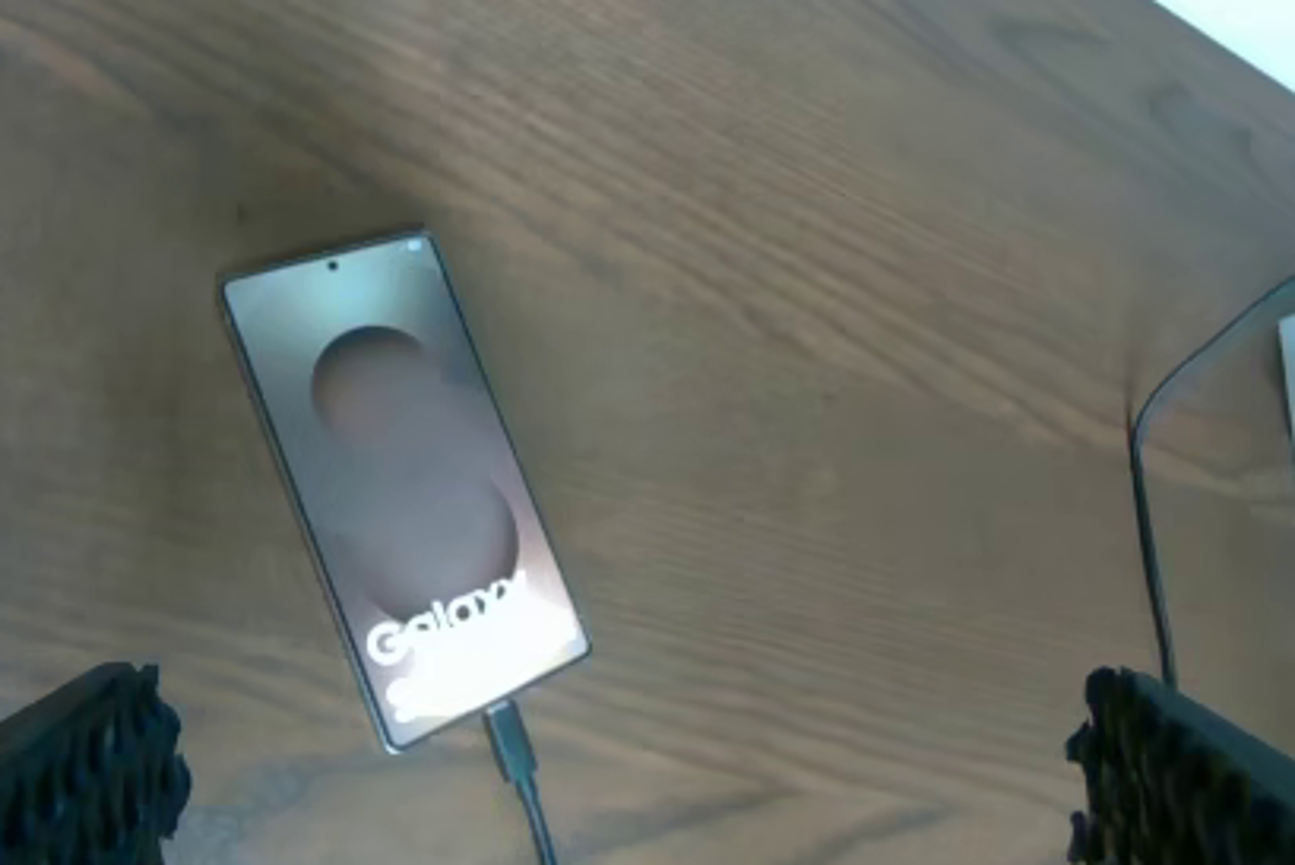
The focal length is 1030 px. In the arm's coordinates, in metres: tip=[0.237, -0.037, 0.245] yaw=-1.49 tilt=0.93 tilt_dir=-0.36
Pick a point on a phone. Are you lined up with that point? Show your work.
Phone: at (429, 537)
Going straight down, the gripper lands at: (216, 730)
Error right in the picture ≈ 0.056 m
Error up in the picture ≈ 0.063 m
Picture right, in the arm's axes = (cos(yaw), sin(yaw)) = (cos(-1.49), sin(-1.49)) = (0.081, -0.997)
Picture up, in the arm's axes = (-sin(yaw), cos(yaw)) = (0.997, 0.081)
Move = error right × picture right + error up × picture up = 0.056 × (0.081, -0.997) + 0.063 × (0.997, 0.081) = (0.067, -0.051) m
New position = tip + move = (0.237, -0.037) + (0.067, -0.051) = (0.304, -0.088) m
Length of the move = √(0.067² + (-0.051)²) = 0.084 m
Lined up (within 0.02 m)? 0.084 ≥ 0.02, so no
